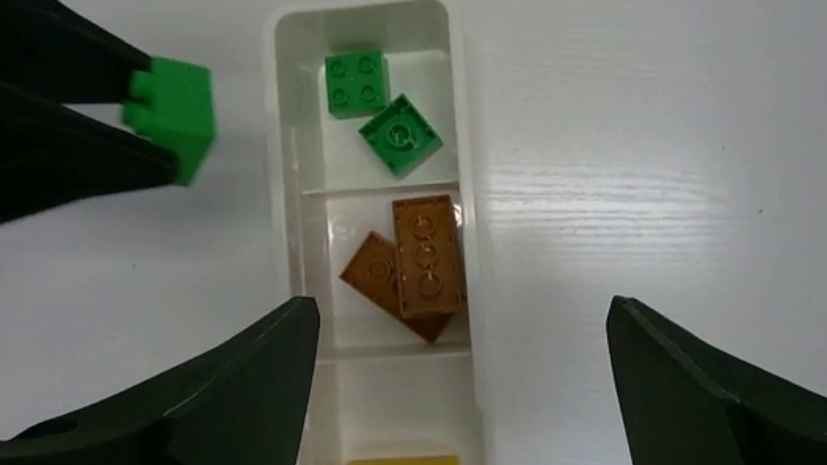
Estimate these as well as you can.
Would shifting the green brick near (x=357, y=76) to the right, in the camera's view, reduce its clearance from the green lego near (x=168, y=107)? No.
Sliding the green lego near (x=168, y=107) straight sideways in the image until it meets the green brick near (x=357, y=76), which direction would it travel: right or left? Right.
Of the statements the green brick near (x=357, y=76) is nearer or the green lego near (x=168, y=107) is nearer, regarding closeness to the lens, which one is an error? The green brick is nearer.
